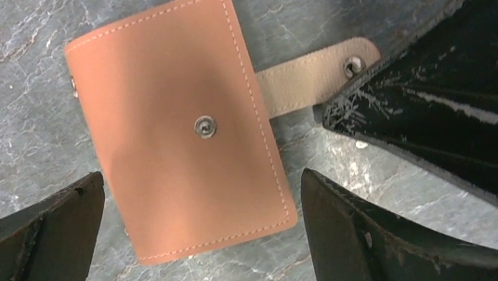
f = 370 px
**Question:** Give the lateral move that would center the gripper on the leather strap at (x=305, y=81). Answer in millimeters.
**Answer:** 46 mm right

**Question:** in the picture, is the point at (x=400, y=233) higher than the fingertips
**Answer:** no

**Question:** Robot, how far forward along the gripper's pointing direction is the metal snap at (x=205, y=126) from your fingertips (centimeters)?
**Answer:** 1.9 cm

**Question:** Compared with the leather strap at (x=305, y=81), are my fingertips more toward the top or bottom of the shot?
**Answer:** bottom

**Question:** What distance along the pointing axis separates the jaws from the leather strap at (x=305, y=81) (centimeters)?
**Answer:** 4.1 cm

